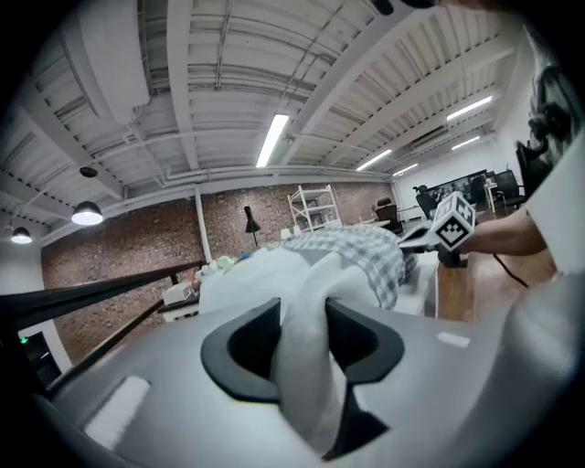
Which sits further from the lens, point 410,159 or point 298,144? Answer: Point 410,159
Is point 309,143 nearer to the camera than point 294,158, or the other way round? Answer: Point 309,143
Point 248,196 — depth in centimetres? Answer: 311 cm
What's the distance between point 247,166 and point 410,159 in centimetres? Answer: 576 cm
